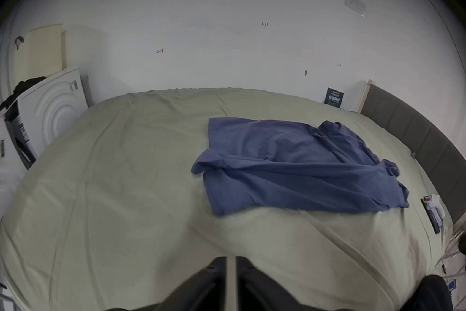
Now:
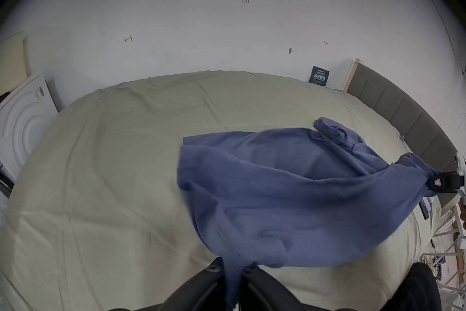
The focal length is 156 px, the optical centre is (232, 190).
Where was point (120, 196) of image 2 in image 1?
[138, 173]
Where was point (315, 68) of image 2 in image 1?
[329, 90]
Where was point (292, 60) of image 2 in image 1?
[307, 82]
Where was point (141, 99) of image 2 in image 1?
[166, 104]
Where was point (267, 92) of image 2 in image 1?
[282, 108]
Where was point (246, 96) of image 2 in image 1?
[262, 109]
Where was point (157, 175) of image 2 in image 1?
[174, 160]
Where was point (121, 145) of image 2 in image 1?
[145, 136]
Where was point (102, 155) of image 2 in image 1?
[126, 142]
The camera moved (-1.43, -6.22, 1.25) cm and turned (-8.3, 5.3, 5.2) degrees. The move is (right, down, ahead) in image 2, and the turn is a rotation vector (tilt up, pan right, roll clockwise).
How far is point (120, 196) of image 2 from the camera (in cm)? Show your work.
Same point in image 1: (138, 173)
Lens distortion: too large to triangulate
Depth ≈ 23.0 cm
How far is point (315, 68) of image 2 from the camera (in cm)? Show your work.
Same point in image 1: (329, 90)
Lens distortion: too large to triangulate
Depth ≈ 81.6 cm
